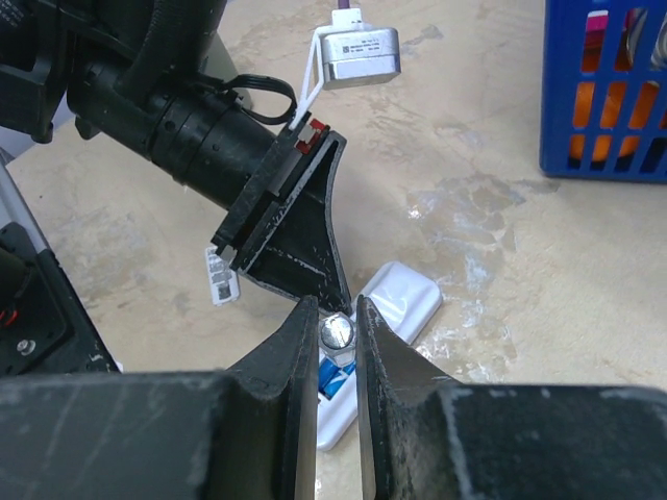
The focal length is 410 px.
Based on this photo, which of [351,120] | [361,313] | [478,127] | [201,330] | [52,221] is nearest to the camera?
[361,313]

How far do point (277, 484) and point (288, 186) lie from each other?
0.615ft

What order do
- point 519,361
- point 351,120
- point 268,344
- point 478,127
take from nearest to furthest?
point 268,344 → point 519,361 → point 478,127 → point 351,120

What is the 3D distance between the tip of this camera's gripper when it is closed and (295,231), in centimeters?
10.1

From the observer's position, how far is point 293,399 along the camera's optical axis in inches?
2.50

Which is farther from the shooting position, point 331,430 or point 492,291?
point 492,291

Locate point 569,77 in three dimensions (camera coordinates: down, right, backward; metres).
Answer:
(-0.101, 0.129, -0.229)

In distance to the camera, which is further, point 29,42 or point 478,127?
point 478,127

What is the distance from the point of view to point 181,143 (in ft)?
0.725

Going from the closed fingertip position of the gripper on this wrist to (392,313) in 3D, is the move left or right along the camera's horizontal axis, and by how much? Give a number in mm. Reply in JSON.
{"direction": "right", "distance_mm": 34}

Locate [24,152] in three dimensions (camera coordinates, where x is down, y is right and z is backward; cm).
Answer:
(-14.8, -45.3, -57.9)

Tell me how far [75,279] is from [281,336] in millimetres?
375

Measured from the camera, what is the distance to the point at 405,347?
0.318 feet

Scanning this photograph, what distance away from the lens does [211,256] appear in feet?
1.166

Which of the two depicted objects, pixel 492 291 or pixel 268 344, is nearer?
pixel 268 344

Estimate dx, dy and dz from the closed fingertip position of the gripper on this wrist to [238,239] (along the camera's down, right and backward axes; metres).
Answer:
(-0.028, -0.058, -0.085)

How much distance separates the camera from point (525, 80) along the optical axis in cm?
37.4

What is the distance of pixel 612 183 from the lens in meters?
0.297

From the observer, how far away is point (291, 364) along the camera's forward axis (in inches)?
3.36

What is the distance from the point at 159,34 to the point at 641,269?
305mm

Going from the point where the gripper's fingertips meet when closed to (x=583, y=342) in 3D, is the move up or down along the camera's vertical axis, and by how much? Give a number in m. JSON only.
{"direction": "down", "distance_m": 0.034}

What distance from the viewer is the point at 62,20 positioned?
182 millimetres

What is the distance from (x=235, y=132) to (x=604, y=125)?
22.5 cm

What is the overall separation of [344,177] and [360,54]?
162 millimetres

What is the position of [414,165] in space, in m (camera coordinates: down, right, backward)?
(-0.079, 0.063, -0.355)

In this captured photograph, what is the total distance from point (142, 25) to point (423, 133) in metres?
0.251

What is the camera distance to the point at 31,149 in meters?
0.543
